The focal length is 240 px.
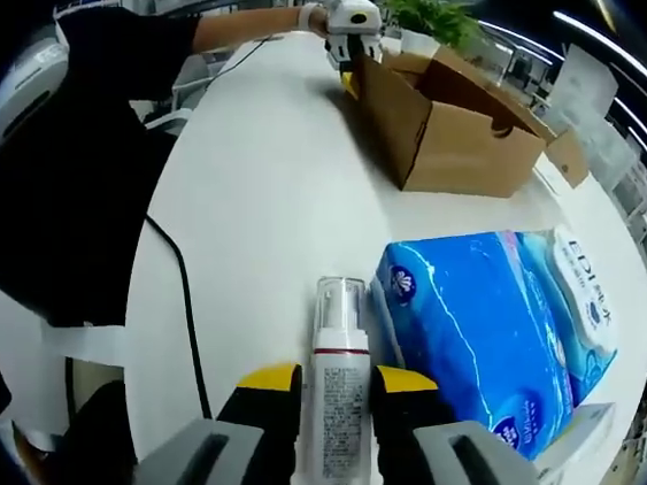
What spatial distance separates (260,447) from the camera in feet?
0.151

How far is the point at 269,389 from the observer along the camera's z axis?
3.05 inches

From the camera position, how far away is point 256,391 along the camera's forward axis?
0.248 feet

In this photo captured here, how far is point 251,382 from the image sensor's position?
0.081 metres

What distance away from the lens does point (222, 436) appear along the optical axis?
0.048 metres

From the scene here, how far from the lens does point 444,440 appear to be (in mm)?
43

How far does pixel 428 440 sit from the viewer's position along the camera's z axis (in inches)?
1.73
